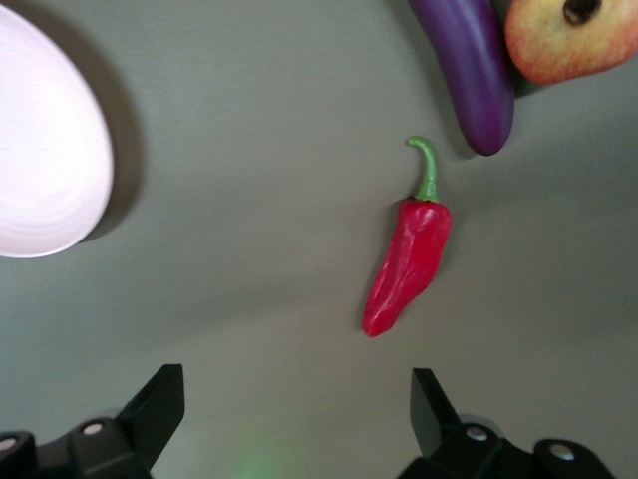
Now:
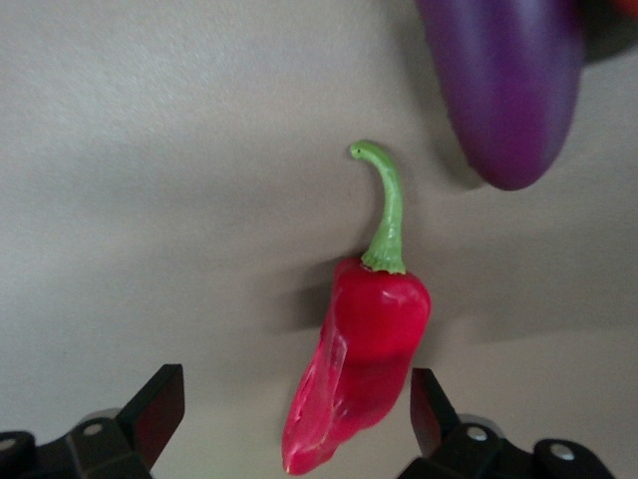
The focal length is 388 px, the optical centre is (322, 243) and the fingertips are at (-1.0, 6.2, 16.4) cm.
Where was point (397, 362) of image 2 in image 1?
[438, 243]
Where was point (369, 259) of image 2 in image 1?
[420, 195]
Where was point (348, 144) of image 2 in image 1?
[406, 138]
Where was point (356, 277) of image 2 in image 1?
[413, 205]
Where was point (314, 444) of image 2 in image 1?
[391, 303]
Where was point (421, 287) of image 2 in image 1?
[446, 210]
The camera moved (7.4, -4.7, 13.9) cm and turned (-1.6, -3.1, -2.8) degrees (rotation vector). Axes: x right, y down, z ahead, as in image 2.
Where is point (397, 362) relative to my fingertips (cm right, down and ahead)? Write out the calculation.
Match in image 1: (438, 243)
Lens distortion: small
Corrected for the turn = (438, 243) rotated by (1.6, 3.1, 2.8) degrees = (461, 238)
Shift in y = 238 − 362 = -124 px
Pixels from centre = 238 − 243 = -5 px
Depth = (focal length × move down − pixels from centre × move ahead) / shift = (388 × (-4.7) − (-5) × 13.9) / (-124) = (-1823.6 − (-69.5)) / (-124) = -1754.1 / (-124) = 14.1 cm
Right of the camera = (x − centre x) × depth / focal length = (397 − 322) × 14.1 / 388 = 2.7 cm
Down from the camera = (y − centre y) × depth / focal length = (362 − 243) × 14.1 / 388 = 4.3 cm
From the fingertips = (right, down, depth) − fingertips = (2.7, 4.3, 14.1) − (-1.0, 6.2, 16.4) = (3.7, -1.9, -2.3) cm
Between the fingers? no
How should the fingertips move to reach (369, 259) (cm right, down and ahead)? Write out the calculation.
Match in image 1: (420, 195)
Lens distortion: small
Corrected for the turn = (420, 195) rotated by (1.6, 3.1, 2.8) degrees = (446, 189)
Shift in x = 446 − 369 = 77 px
Pixels from centre = 446 − 322 = 124 px
Depth = (focal length × move right − pixels from centre × move ahead) / shift = (388 × 7.4 − 124 × 13.9) / 77 = (2871.2 − 1723.6) / 77 = 1147.6 / 77 = 14.9 cm
Right of the camera = (x − centre x) × depth / focal length = (369 − 322) × 14.9 / 388 = 1.8 cm
Down from the camera = (y − centre y) × depth / focal length = (259 − 243) × 14.9 / 388 = 0.6 cm
From the fingertips = (right, down, depth) − fingertips = (1.8, 0.6, 14.9) − (-1.0, 6.2, 16.4) = (2.8, -5.6, -1.5) cm
Between the fingers? no
